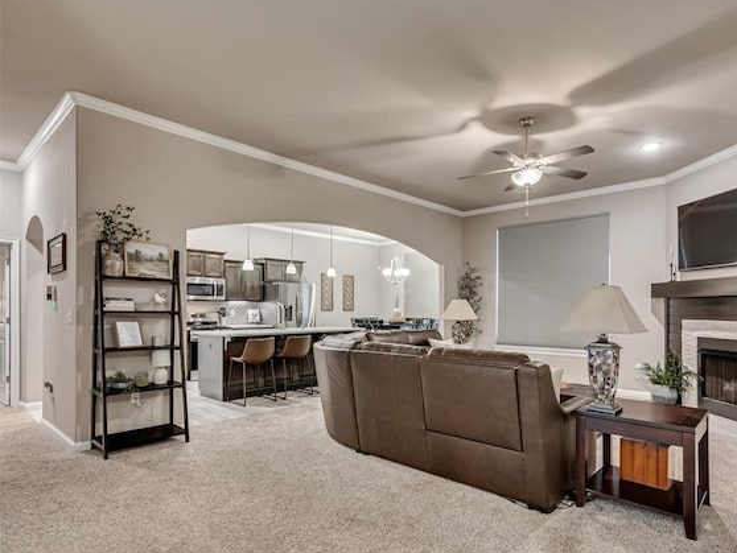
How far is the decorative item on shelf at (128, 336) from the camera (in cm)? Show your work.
Endpoints: (116, 334), (141, 334)
True span ≈ 21.6 cm
Span in the image = 141 − 116 = 25 px
Focal length ≈ 470 px
Depth = focal length × true span / span in the image = 470 × 21.6 / 25 = 406.1 cm
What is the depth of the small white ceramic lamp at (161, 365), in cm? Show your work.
Endpoints: (161, 349), (159, 384)
True span ≈ 31.4 cm
Span in the image = √((161 − 159)² + (384 − 349)²) = 35 px
Depth = focal length × true span / span in the image = 470 × 31.4 / 35 = 421.7 cm
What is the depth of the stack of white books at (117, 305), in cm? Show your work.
Endpoints: (104, 304), (135, 304)
True span ≈ 25.7 cm
Span in the image = 135 − 104 = 31 px
Depth = focal length × true span / span in the image = 470 × 25.7 / 31 = 389.6 cm
